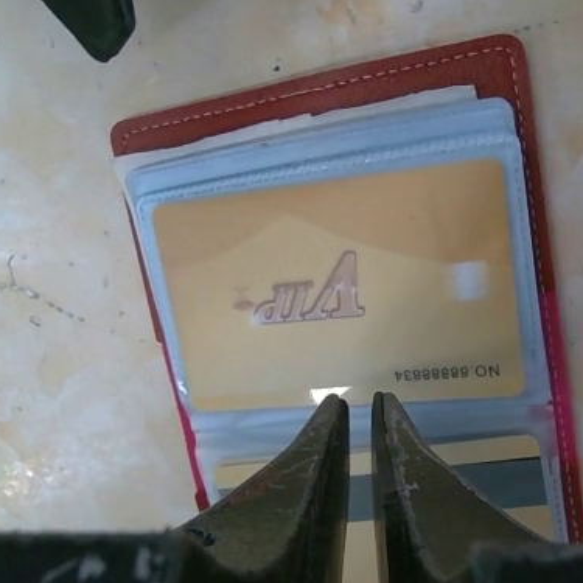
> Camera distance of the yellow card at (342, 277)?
I'd estimate 15.7 cm.
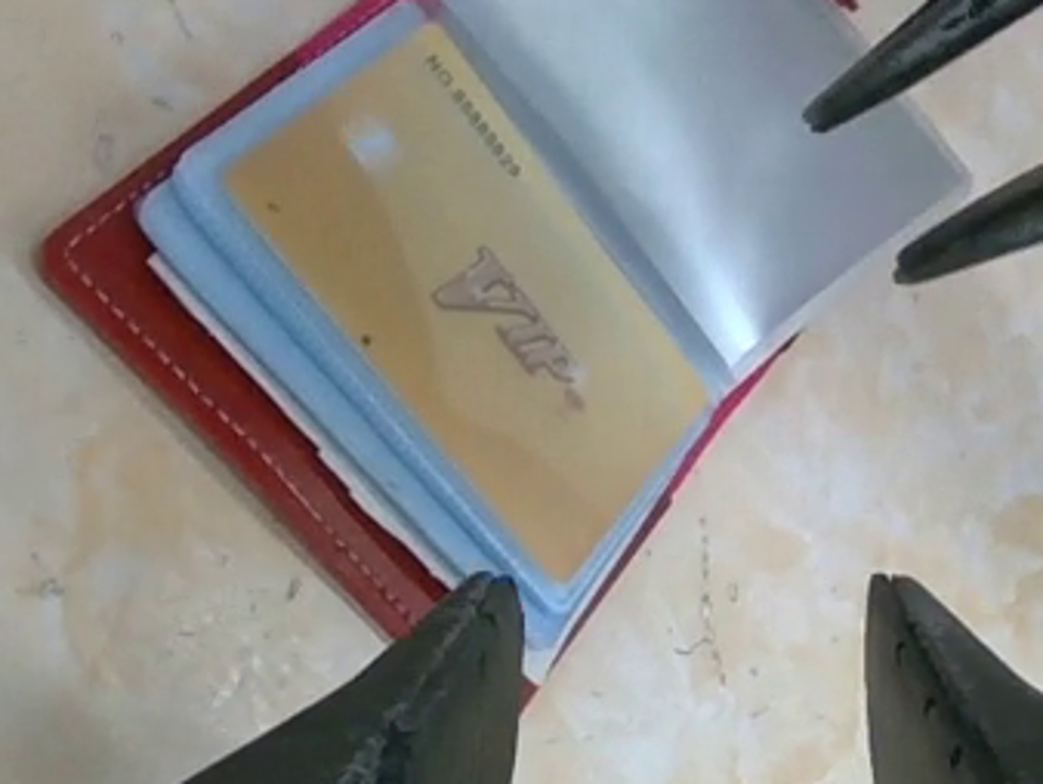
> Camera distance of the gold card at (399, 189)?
I'd estimate 21.8 cm.
